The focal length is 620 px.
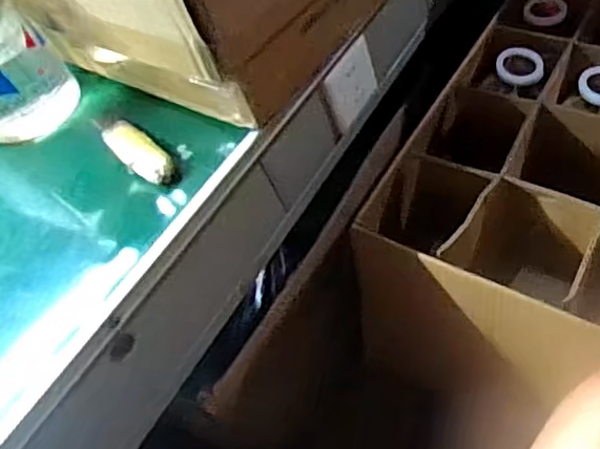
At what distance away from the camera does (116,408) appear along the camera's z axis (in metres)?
0.528

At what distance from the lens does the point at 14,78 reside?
1.817ft

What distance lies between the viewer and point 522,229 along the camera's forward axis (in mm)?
693

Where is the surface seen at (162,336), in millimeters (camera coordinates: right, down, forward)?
(-100, 82, 545)

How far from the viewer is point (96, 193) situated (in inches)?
26.46

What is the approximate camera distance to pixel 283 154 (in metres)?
0.600

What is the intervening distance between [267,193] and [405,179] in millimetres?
160

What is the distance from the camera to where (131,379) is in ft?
1.737

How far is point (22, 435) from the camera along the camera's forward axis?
0.434 m

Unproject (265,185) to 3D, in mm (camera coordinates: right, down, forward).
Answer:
(-28, -39, 596)

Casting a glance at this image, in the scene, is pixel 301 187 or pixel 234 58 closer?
pixel 234 58

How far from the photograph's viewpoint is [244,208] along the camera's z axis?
1.901 feet

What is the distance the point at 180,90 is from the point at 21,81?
0.424ft

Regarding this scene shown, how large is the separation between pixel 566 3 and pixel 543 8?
0.031 metres

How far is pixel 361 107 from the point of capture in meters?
0.677

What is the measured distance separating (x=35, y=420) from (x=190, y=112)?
0.258 m

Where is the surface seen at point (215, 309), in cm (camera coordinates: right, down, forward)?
(-6.6, 7.0, 59.3)

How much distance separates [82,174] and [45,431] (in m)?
0.250

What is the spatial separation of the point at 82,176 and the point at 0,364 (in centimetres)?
22.7
